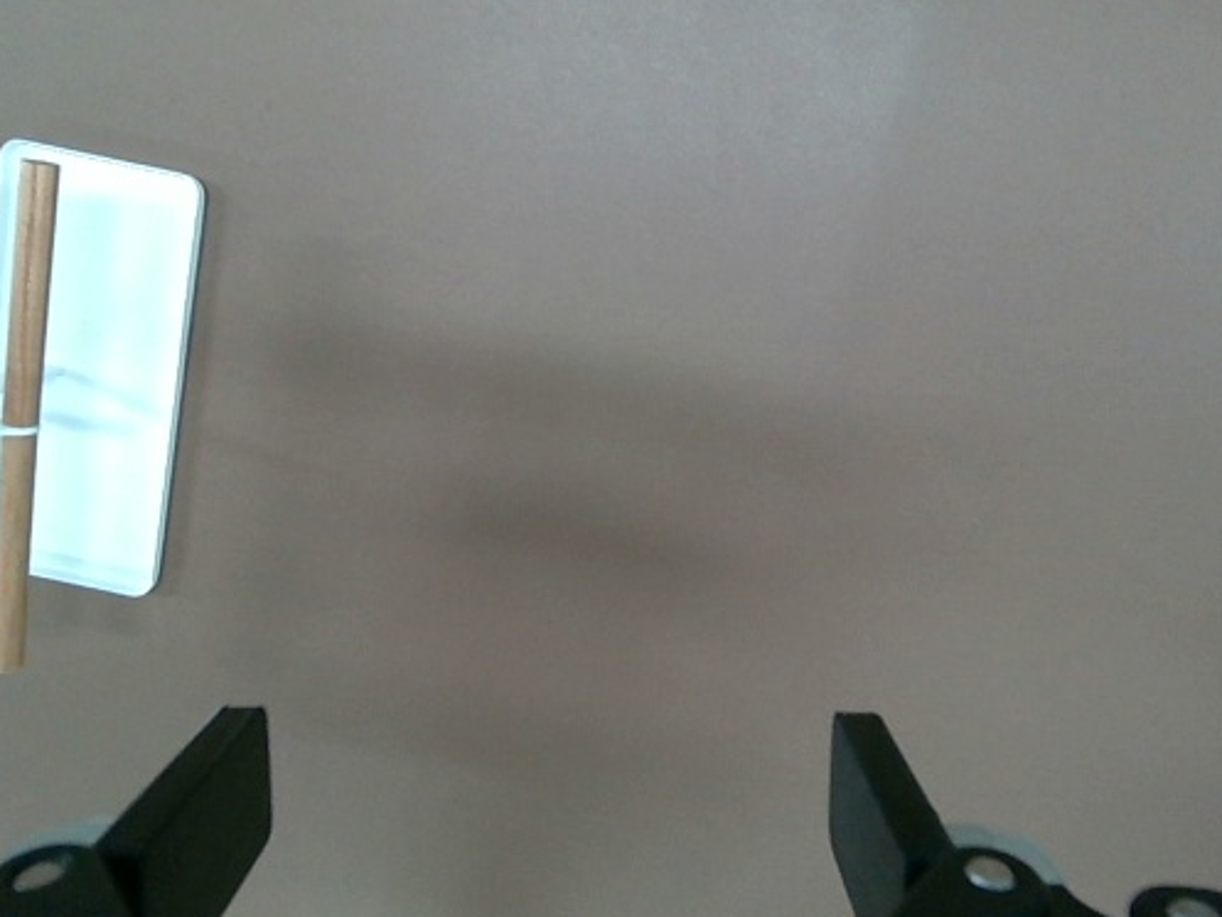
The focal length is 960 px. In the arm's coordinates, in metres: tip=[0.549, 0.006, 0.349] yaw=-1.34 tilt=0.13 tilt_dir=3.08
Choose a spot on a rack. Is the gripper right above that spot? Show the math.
Rack: at (89, 374)
Where the gripper would land: (620, 347)
Offset right in the image ≈ -0.287 m
Offset up in the image ≈ -0.010 m
Image right, in the arm's axes = (cos(yaw), sin(yaw)) = (cos(-1.34), sin(-1.34)) = (0.229, -0.973)
Image up, in the arm's axes = (-sin(yaw), cos(yaw)) = (0.973, 0.229)
Move = offset right × image right + offset up × image up = -0.287 × (0.229, -0.973) + (-0.010) × (0.973, 0.229) = (-0.075, 0.277) m
New position = tip + move = (0.549, 0.006) + (-0.075, 0.277) = (0.474, 0.283) m
Distance to move = √((-0.075)² + 0.277²) = 0.287 m
Lined up (within 0.02 m)? 0.287 ≥ 0.02, so no
